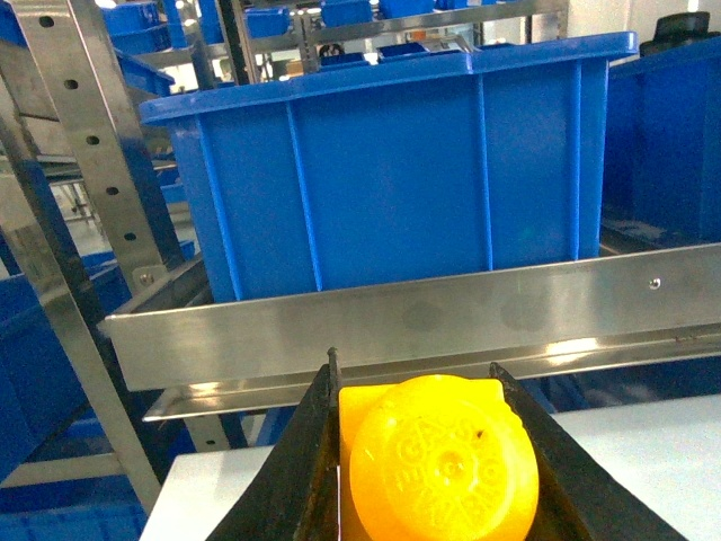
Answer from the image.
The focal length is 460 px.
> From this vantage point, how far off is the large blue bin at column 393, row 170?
32.8 cm
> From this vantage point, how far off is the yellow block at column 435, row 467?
6.4 cm
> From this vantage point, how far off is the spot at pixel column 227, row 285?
36.1 cm
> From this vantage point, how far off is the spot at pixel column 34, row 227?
44.2 cm
